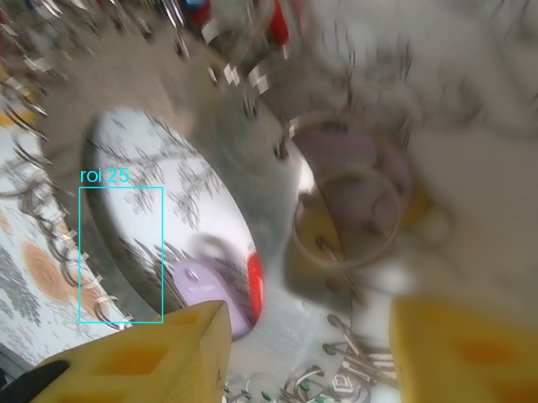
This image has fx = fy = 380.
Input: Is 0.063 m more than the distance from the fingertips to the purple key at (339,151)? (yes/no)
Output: Yes
